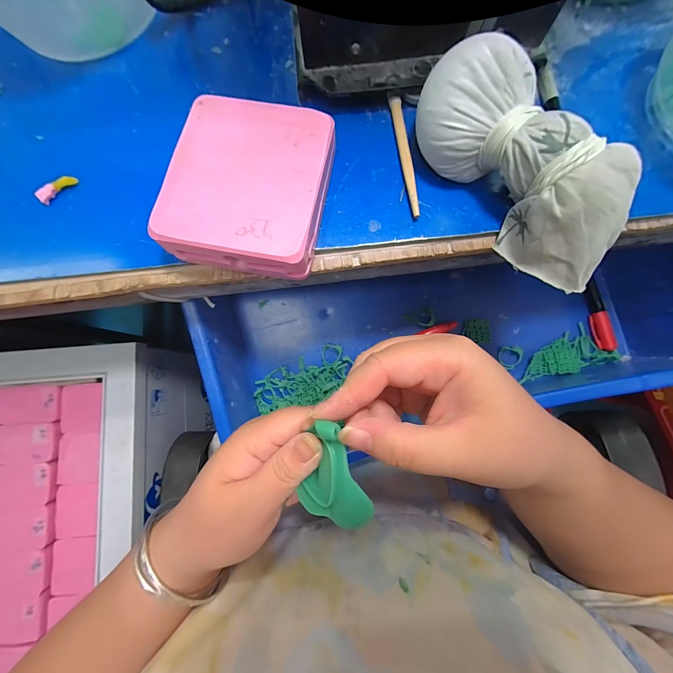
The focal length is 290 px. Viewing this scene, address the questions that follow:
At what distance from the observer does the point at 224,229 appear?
15.2 centimetres

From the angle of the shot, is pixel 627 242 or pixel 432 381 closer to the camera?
pixel 432 381

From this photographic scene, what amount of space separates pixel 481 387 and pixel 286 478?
0.336ft

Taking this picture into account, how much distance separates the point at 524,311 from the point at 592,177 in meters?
0.207

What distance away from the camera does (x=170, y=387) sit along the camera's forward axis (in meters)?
0.397

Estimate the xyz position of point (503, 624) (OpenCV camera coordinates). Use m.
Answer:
(0.075, 0.130, 0.129)

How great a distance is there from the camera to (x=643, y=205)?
0.180m

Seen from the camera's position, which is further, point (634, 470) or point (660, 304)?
point (634, 470)

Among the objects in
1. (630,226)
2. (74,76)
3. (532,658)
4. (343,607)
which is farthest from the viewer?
(74,76)

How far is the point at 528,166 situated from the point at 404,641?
23.5 centimetres

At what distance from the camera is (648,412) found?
1.433 ft

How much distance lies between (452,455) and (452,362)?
0.039 m

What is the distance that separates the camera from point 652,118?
0.603ft

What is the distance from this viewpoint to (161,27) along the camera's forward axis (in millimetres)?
207

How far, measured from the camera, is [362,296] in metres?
0.317

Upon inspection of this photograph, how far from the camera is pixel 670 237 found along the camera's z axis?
21.0 centimetres

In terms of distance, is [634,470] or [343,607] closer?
[343,607]

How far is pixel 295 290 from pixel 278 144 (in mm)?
169

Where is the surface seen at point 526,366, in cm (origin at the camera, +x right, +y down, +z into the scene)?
(20.4, 3.3, 30.8)

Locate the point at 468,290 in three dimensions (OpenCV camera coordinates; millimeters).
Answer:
(147, -51, 318)

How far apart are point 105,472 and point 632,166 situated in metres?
0.488

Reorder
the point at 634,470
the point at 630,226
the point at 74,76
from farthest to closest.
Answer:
the point at 634,470
the point at 74,76
the point at 630,226

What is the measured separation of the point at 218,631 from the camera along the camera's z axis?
0.501 feet
